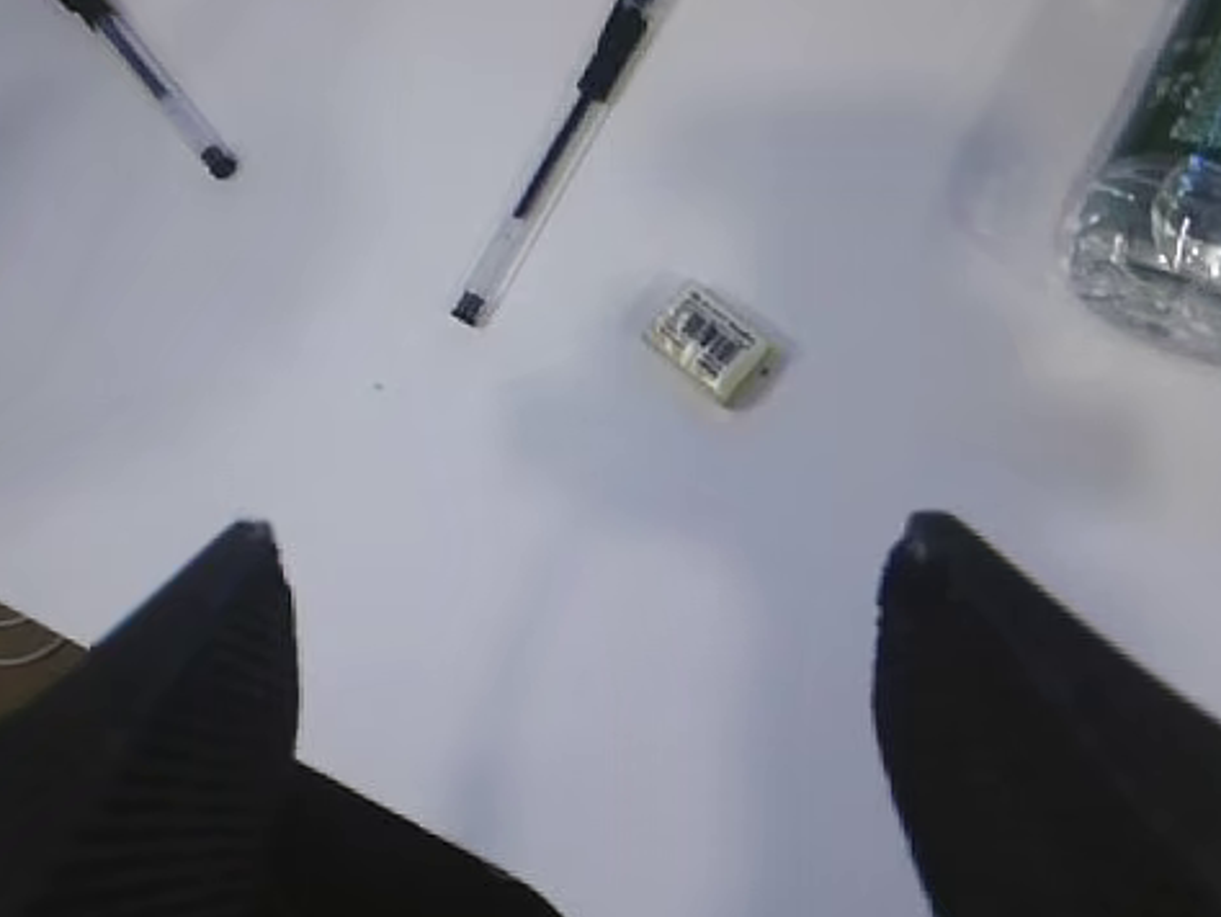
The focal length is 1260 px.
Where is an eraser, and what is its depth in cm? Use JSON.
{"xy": [712, 341], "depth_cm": 35.9}
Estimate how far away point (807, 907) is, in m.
0.32
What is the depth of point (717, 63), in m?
0.40
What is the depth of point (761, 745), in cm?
33.2
